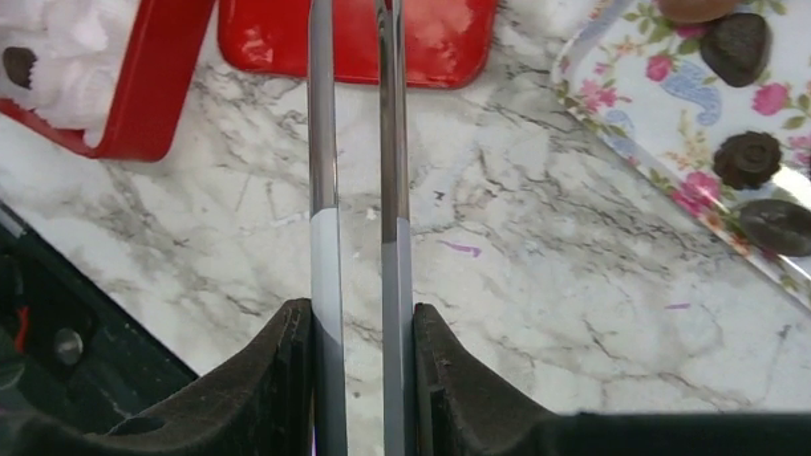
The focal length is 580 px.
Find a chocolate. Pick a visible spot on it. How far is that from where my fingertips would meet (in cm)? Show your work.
Where the fingertips would meet: pixel (366, 312), depth ≈ 14.9 cm
Chocolate: pixel (737, 40), depth ≈ 27.0 cm
Forward = object depth − fingertip depth = 27.0 − 14.9 = 12.1 cm
Right of the fingertips ≈ 17.1 cm
Down from the fingertips ≈ -11.3 cm
Straight-line distance = √(forward² + right² + down²) = √(12.1² + 17.1² + (-11.3)²) = 23.8 cm
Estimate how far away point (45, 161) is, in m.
0.467
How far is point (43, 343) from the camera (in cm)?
47.6
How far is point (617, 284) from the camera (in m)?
0.315
